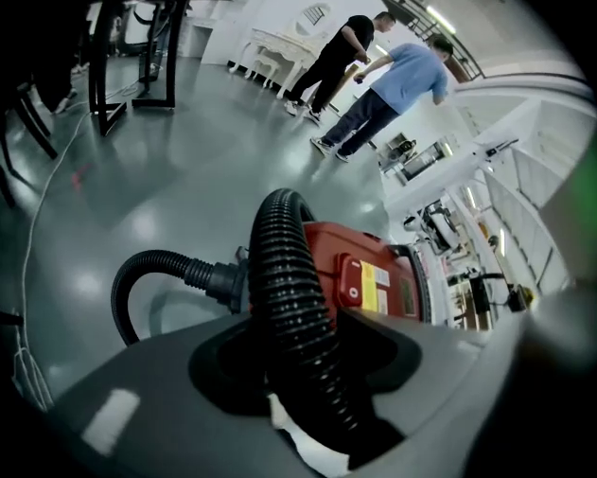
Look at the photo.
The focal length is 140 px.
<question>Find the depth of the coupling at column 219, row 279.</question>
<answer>~19.6 centimeters.</answer>
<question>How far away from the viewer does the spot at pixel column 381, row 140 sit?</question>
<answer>~351.5 centimeters.</answer>
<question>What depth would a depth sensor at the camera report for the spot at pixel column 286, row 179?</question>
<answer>~81.3 centimeters.</answer>
